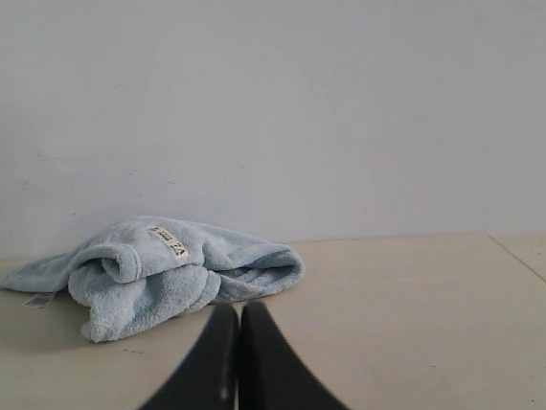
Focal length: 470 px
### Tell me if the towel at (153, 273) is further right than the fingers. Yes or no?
No

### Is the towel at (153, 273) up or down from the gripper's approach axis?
Down

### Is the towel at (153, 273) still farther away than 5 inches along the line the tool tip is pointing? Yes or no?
Yes

